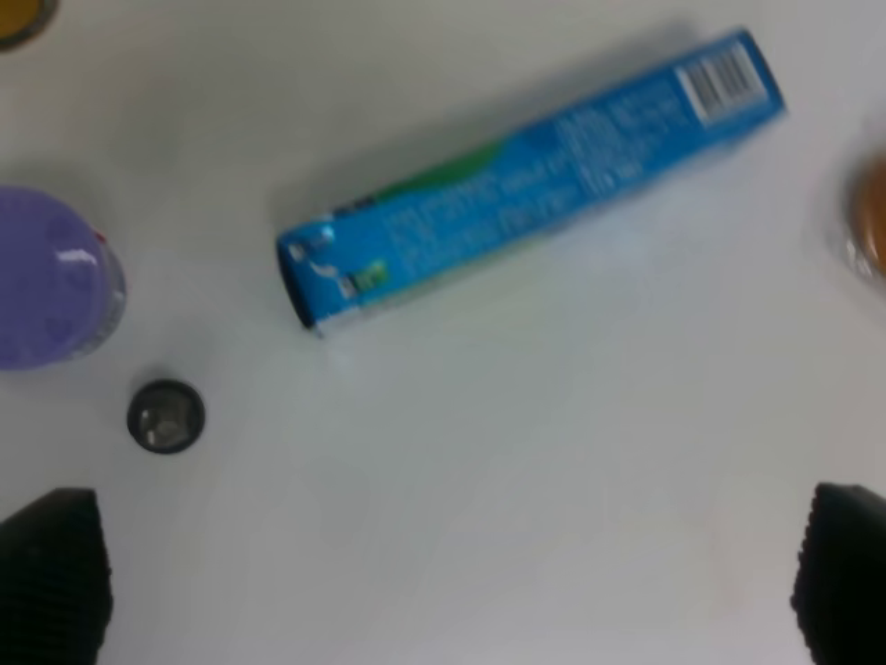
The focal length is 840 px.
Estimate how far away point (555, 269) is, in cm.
42.5
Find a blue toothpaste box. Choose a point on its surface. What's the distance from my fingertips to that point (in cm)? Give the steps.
Where the fingertips would meet: pixel (463, 543), depth ≈ 12.0 cm
Blue toothpaste box: pixel (508, 190), depth ≈ 36.7 cm
Ahead = object depth - fingertip depth = 36.7 - 12.0 = 24.7 cm
Right of the fingertips ≈ 2.5 cm
Down from the fingertips ≈ -9.2 cm
Total distance = √(ahead² + right² + down²) = √(24.7² + 2.5² + (-9.2)²) = 26.5 cm
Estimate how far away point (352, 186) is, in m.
0.42
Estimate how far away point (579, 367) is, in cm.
42.0
